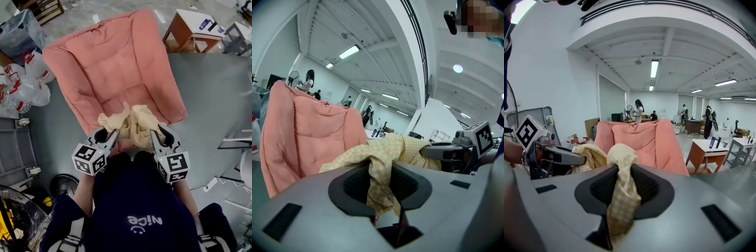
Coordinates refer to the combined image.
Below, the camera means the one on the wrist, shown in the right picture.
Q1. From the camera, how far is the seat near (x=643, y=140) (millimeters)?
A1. 596 millimeters.

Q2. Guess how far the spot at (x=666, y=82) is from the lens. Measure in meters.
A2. It's about 3.987 meters away.

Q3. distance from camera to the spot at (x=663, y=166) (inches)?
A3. It's 19.1 inches away.

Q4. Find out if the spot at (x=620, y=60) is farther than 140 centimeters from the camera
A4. Yes

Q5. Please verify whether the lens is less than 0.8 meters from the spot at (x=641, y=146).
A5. Yes

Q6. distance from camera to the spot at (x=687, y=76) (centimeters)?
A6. Depth: 268.0 centimeters.

